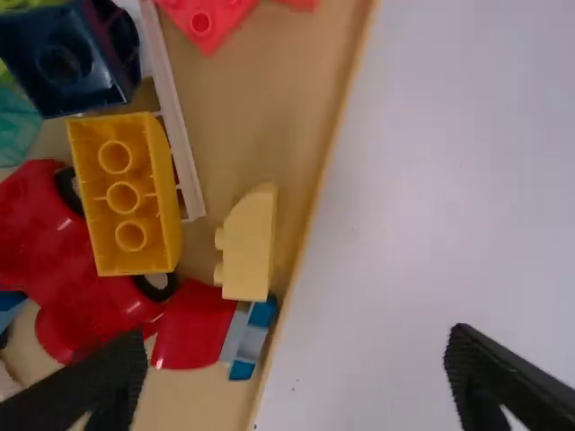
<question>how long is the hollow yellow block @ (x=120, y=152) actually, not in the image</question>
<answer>0.065 metres</answer>
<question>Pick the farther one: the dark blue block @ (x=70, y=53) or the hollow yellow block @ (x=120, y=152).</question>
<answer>the hollow yellow block</answer>
